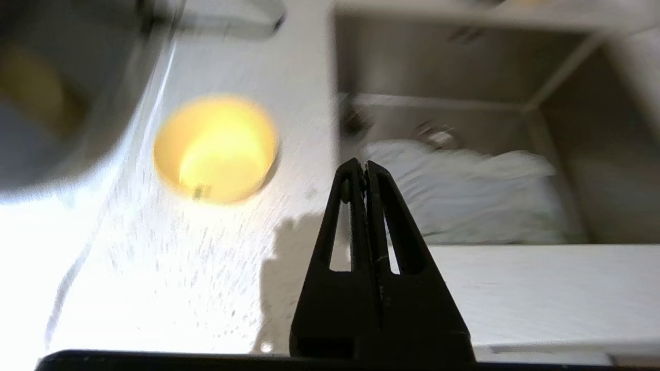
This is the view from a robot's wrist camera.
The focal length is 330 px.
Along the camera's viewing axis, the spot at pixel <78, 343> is 0.279 m out.
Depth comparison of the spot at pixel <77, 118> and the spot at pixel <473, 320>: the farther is the spot at pixel <77, 118>.
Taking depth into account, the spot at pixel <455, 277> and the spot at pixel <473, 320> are 0.043 m apart.
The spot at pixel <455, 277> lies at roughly 0.341 m from the camera.
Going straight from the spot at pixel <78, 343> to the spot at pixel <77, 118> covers 0.250 m.
